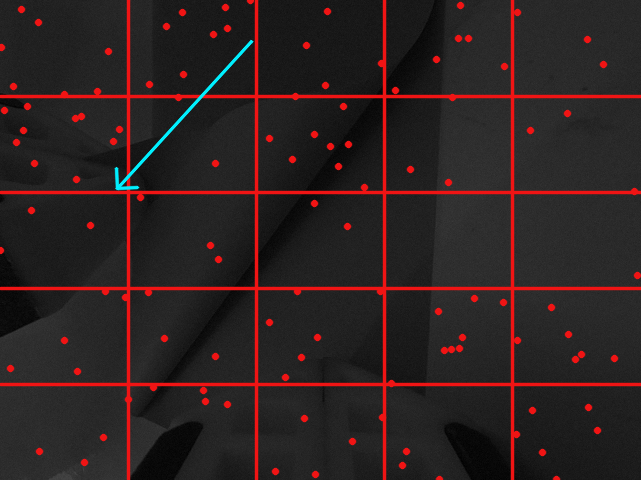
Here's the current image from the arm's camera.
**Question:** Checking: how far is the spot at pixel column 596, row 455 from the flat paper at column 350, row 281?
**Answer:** About 5.3 cm apart.

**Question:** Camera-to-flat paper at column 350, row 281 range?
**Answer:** Roughly 9.0 cm from the viewpoint.

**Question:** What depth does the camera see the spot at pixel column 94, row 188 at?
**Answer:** Somewhere near 9.6 cm.

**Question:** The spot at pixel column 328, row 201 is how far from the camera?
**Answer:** Approximately 9.3 cm.

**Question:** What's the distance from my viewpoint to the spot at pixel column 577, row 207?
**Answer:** 6.6 cm, roughly.

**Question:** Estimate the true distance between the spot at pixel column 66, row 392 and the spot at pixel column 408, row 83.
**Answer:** I get 19.9 cm.

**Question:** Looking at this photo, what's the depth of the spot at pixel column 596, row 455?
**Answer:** Approximately 6.5 cm.

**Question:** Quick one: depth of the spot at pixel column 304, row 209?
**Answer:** The camera is 9.7 cm from the spot at pixel column 304, row 209.

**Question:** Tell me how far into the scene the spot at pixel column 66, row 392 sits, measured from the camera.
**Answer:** Maybe 18.2 cm.

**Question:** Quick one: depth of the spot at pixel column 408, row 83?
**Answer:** It's roughly 8.3 cm from the lens.

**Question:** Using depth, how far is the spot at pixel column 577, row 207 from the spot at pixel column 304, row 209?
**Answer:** Roughly 5.6 cm.

